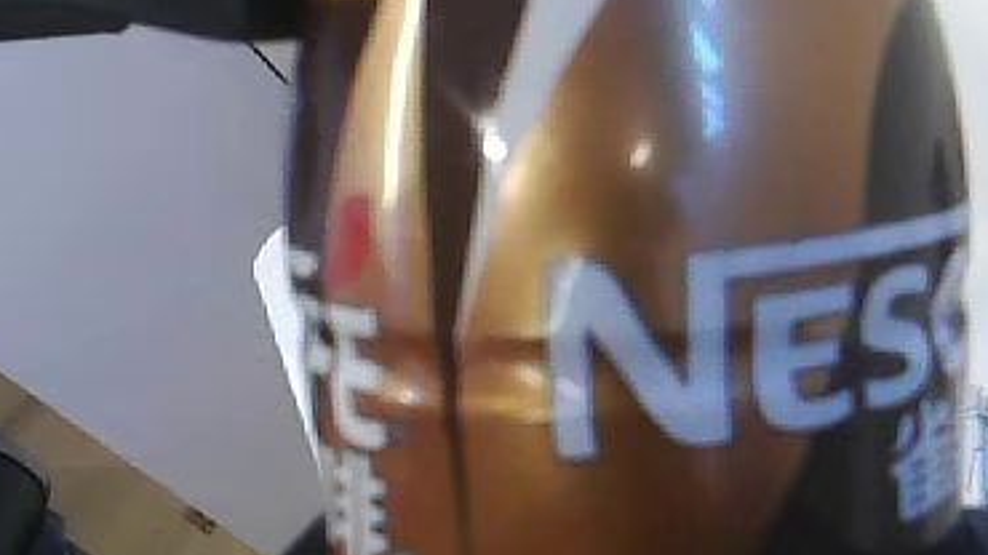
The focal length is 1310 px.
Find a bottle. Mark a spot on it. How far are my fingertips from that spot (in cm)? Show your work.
Where the fingertips would meet: at (651, 543), depth ≈ 12.1 cm
Bottle: at (634, 214), depth ≈ 8.4 cm
Forward = object depth - fingertip depth = 8.4 - 12.1 = -3.7 cm
Right of the fingertips ≈ -0.1 cm
Down from the fingertips ≈ -2.9 cm
Total distance = √(forward² + right² + down²) = √((-3.7)² + (-0.1)² + (-2.9)²) = 4.7 cm
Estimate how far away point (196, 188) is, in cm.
129.8
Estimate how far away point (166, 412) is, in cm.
142.5
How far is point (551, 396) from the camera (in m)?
0.09
